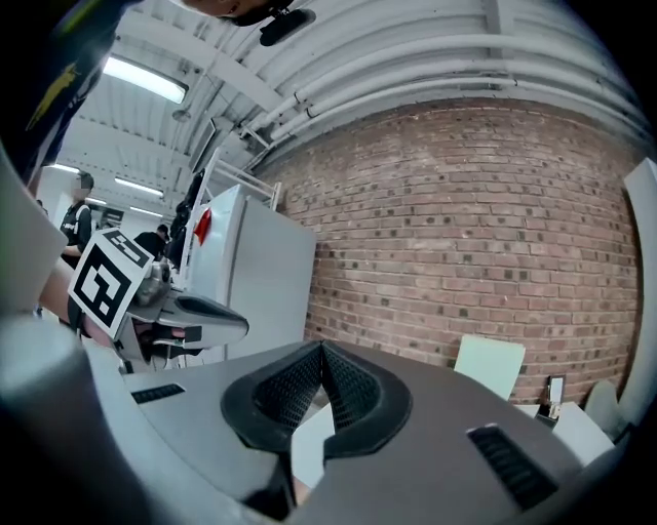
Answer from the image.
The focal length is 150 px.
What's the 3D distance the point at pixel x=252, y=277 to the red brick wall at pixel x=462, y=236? I get 89.4cm.
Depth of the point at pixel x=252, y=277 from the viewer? Looks like 56.1cm.
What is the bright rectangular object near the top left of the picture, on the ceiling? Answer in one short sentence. It is a ceiling light that is switched on.
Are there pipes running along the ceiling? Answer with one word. Yes
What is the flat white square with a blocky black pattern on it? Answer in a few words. A black-and-white marker tag
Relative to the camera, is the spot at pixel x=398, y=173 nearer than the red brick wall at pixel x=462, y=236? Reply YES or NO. NO
